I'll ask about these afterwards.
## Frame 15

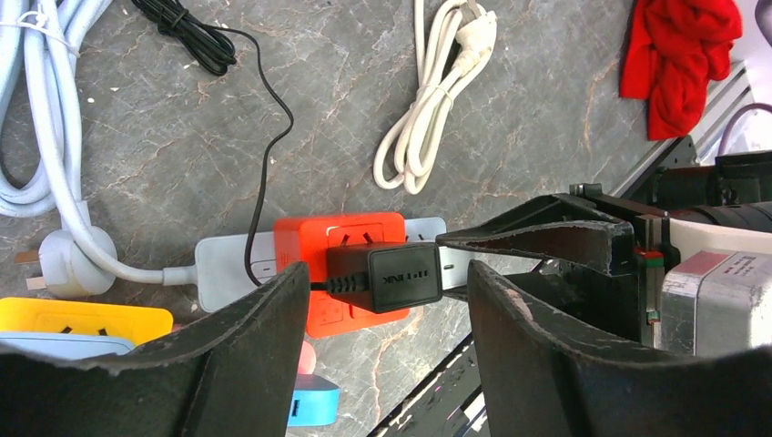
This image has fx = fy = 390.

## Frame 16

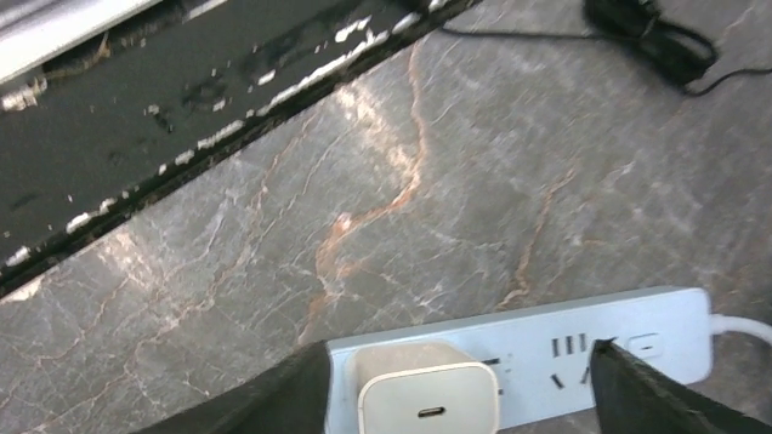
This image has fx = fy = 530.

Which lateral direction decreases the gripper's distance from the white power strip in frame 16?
right

